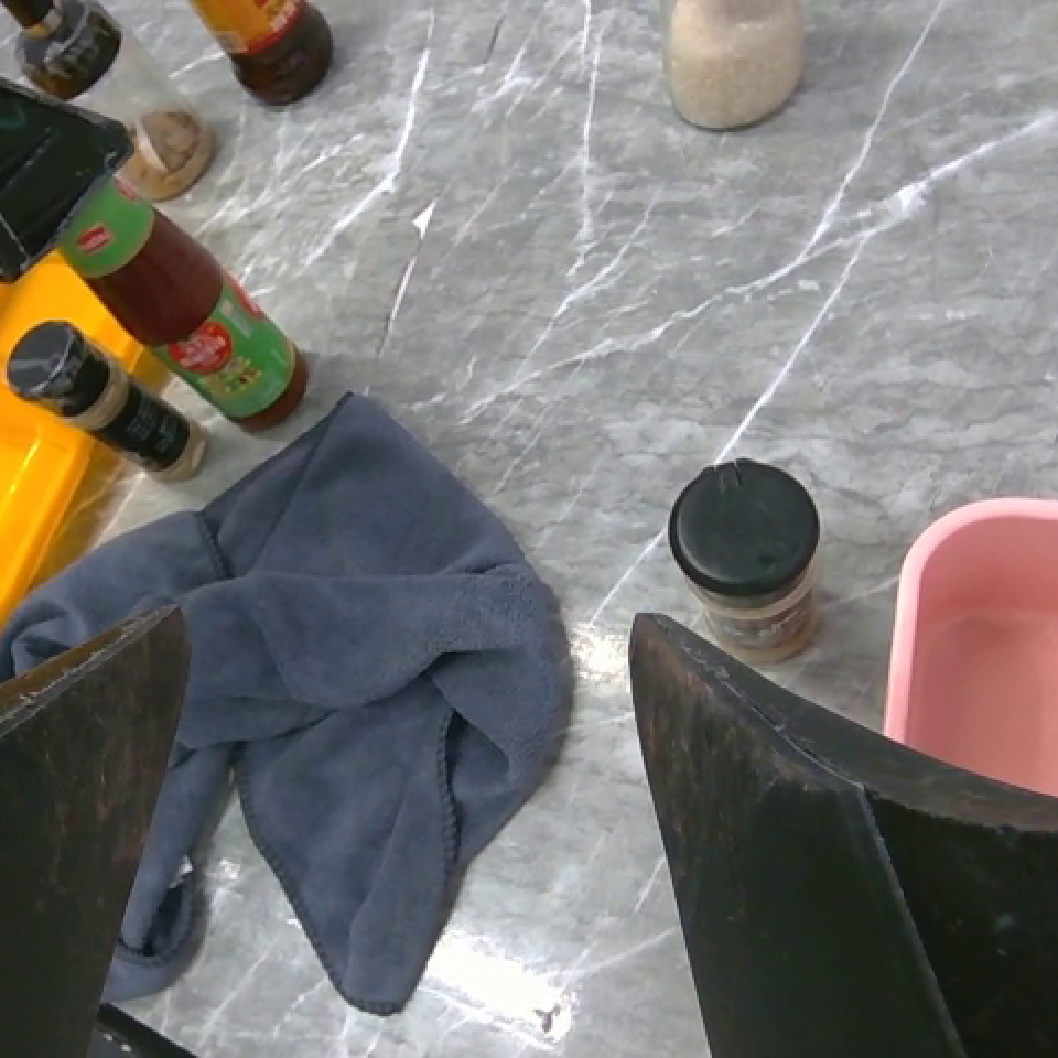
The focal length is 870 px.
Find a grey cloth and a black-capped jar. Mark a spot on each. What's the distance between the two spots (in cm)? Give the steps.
Grey cloth: at (380, 684), depth ~ 35.7 cm
Black-capped jar: at (741, 534), depth ~ 24.5 cm
Offset in the image plane ~ 12.6 cm
Depth offset = 35.7 - 24.5 = 11.2 cm
Total distance = sqrt(offset in the image plane**2 + depth offset**2) = sqrt(12.6**2 + 11.2**2) = 16.9 cm
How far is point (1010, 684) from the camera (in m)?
0.293
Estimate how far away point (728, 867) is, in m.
0.098
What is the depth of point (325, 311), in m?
0.476
